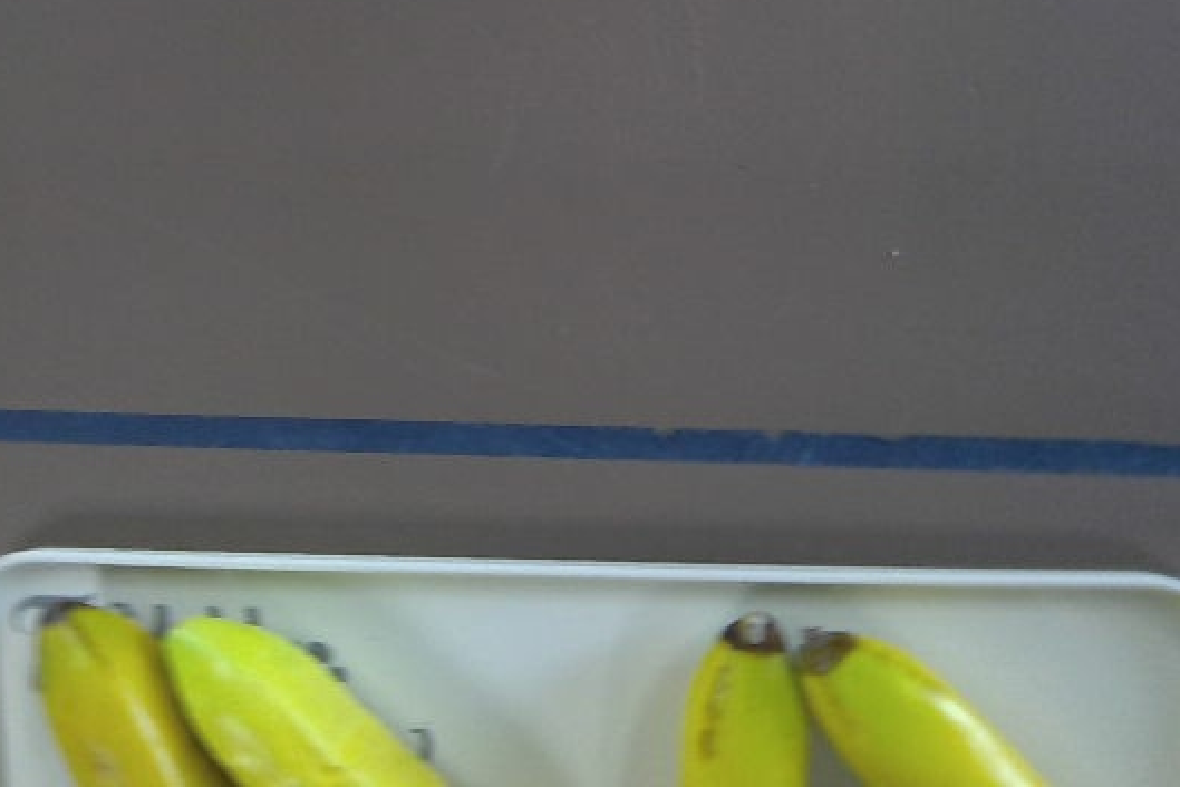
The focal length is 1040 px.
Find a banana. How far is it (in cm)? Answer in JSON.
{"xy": [746, 721], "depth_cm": 28.1}
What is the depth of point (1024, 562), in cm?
30.0
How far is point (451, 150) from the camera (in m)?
0.314
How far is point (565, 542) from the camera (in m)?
0.313
